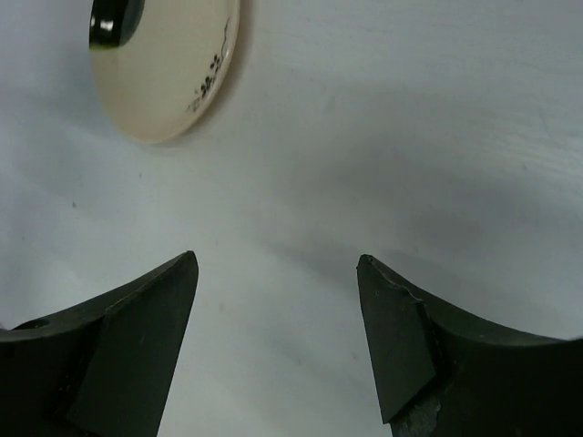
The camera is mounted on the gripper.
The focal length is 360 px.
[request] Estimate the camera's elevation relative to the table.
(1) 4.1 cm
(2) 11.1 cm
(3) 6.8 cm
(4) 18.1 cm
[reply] (4) 18.1 cm
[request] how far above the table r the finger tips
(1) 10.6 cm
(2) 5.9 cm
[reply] (2) 5.9 cm
